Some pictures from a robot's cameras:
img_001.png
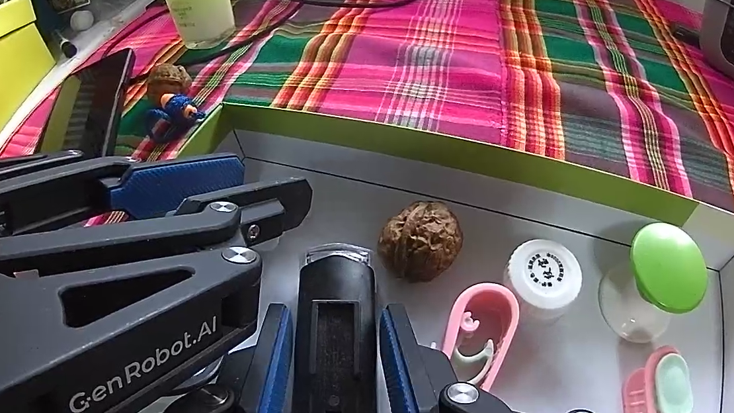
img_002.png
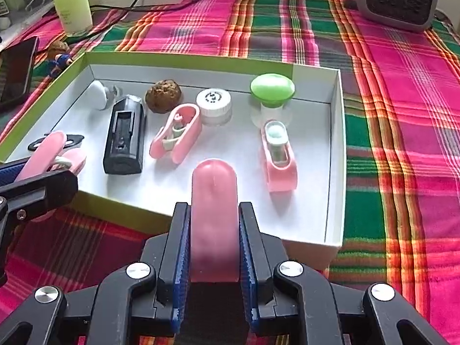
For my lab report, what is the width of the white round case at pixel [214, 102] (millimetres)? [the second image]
24 millimeters or so.
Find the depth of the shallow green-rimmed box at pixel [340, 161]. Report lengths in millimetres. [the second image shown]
166 millimeters, roughly.
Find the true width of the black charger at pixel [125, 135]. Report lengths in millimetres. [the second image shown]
I'd say 28 millimeters.
